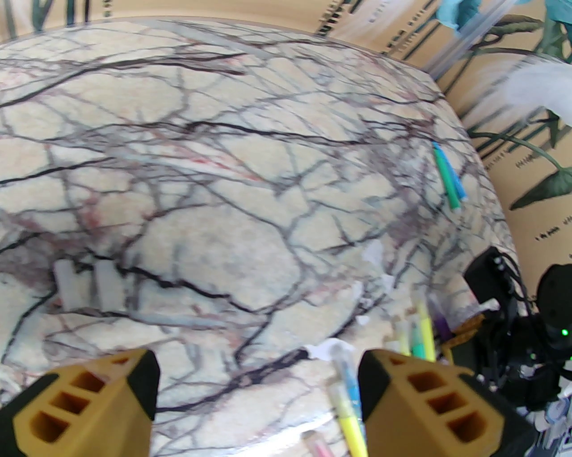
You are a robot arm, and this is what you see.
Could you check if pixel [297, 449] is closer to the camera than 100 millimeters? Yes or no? no
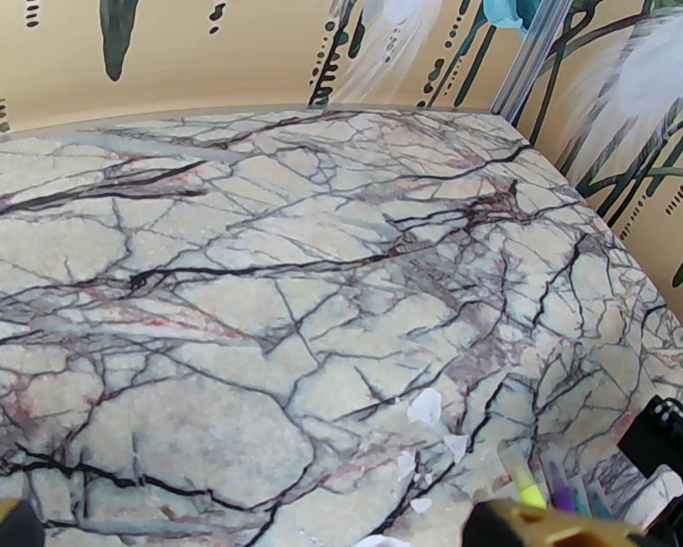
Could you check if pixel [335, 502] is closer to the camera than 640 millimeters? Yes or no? yes
